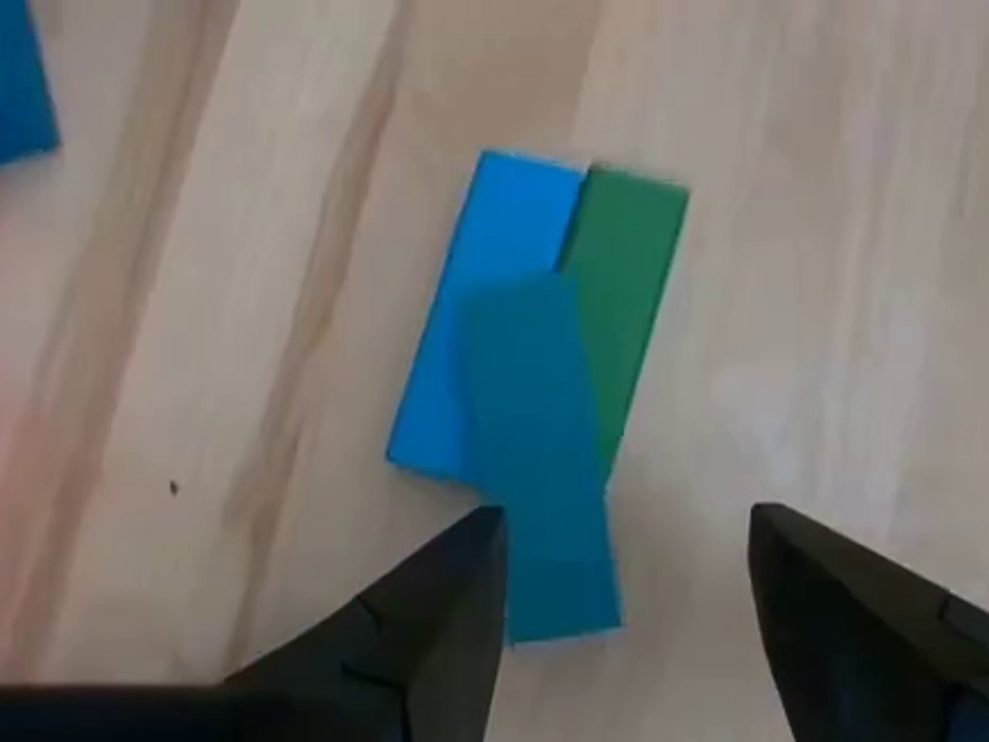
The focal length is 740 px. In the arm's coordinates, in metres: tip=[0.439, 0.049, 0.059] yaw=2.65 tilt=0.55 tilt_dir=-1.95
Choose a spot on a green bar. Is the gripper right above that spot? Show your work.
Green bar: pixel (631, 262)
Spot straight below the gripper: (622, 539)
Offset right in the image: about 0.003 m
Offset up in the image: about 0.060 m
Image right, in the arm's axes = (cos(yaw), sin(yaw)) = (cos(2.65), sin(2.65)) = (-0.882, 0.472)
Image up, in the arm's axes = (-sin(yaw), cos(yaw)) = (-0.472, -0.882)
Move = offset right * image right + offset up * image up = 0.003 * (-0.882, 0.472) + 0.060 * (-0.472, -0.882) = (-0.031, -0.052) m
Goal = tip + move = (0.439, 0.049) + (-0.031, -0.052) = (0.408, -0.003) m
Length of the move = sqrt((-0.031)^2 + (-0.052)^2) = 0.061 m
Lined up (within 0.02 m)? 0.061 >= 0.02, so no
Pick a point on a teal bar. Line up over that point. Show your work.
Teal bar: pixel (547, 486)
Spot straight below the gripper: (622, 539)
Offset right in the image: about -0.014 m
Offset up in the image: about 0.009 m
Image right, in the arm's axes = (cos(yaw), sin(yaw)) = (cos(2.65), sin(2.65)) = (-0.882, 0.472)
Image up, in the arm's axes = (-sin(yaw), cos(yaw)) = (-0.472, -0.882)
Move = offset right * image right + offset up * image up = -0.014 * (-0.882, 0.472) + 0.009 * (-0.472, -0.882) = (0.008, -0.015) m
Goal = tip + move = (0.439, 0.049) + (0.008, -0.015) = (0.447, 0.034) m
Length of the move = sqrt(0.008^2 + (-0.015)^2) = 0.017 m
Lined up before the move (within 0.02 m)? 0.017 < 0.02, so yes
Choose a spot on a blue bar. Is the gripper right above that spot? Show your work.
Blue bar: pixel (486, 298)
Spot straight below the gripper: (622, 539)
Offset right in the image: about -0.027 m
Offset up in the image: about 0.048 m
Image right, in the arm's axes = (cos(yaw), sin(yaw)) = (cos(2.65), sin(2.65)) = (-0.882, 0.472)
Image up, in the arm's axes = (-sin(yaw), cos(yaw)) = (-0.472, -0.882)
Move = offset right * image right + offset up * image up = -0.027 * (-0.882, 0.472) + 0.048 * (-0.472, -0.882) = (0.001, -0.055) m
Goal = tip + move = (0.439, 0.049) + (0.001, -0.055) = (0.440, -0.006) m
Length of the move = sqrt(0.001^2 + (-0.055)^2) = 0.055 m
Lined up (within 0.02 m)? 0.055 >= 0.02, so no
